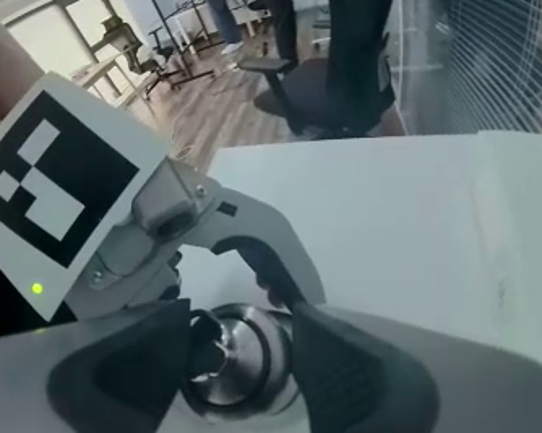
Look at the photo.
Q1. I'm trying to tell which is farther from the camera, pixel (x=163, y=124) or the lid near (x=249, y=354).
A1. pixel (x=163, y=124)

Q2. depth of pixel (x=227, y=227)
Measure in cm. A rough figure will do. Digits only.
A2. 13

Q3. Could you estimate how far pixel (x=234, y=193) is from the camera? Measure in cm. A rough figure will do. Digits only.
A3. 13

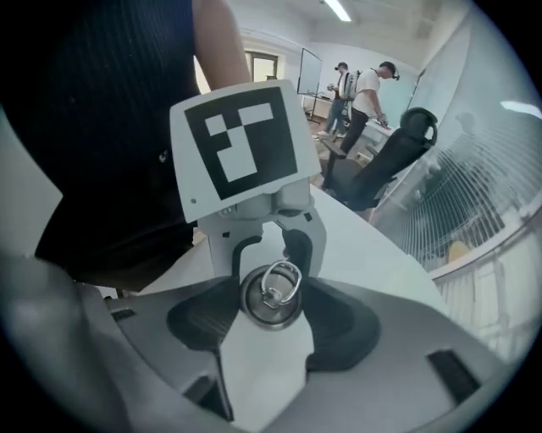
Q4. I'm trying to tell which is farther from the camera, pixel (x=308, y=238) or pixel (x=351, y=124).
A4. pixel (x=351, y=124)

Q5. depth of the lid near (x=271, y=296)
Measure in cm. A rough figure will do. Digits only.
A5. 9

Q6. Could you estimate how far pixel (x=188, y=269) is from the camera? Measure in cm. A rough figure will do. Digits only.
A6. 21

